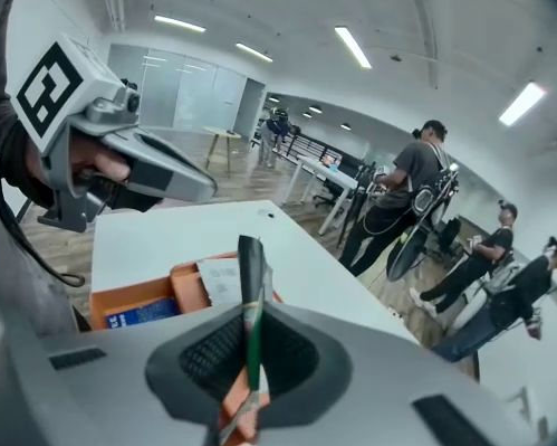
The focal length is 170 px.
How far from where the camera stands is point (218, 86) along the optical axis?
401.3cm

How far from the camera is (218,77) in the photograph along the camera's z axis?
385.3 centimetres

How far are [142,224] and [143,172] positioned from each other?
33.8 centimetres

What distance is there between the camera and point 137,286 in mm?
186

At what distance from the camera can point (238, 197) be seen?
2247 millimetres

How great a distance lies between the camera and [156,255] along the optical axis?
294 mm

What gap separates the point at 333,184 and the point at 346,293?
2.677 m

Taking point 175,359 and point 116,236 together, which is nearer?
point 175,359

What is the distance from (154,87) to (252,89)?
10.157 feet

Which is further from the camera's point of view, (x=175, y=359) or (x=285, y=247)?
(x=285, y=247)

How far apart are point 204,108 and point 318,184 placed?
4007 millimetres

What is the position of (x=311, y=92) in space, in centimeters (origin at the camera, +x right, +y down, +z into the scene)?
(106.4, -375.7, 415.0)

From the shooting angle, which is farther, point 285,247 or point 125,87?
point 285,247

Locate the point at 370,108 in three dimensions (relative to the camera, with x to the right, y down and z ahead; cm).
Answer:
(227.2, -269.4, 339.9)

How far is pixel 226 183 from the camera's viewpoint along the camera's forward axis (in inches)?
95.66

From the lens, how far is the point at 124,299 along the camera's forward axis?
0.585ft

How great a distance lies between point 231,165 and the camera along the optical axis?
3099 mm

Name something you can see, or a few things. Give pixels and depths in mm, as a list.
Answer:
- packet (251, 292): 107 mm
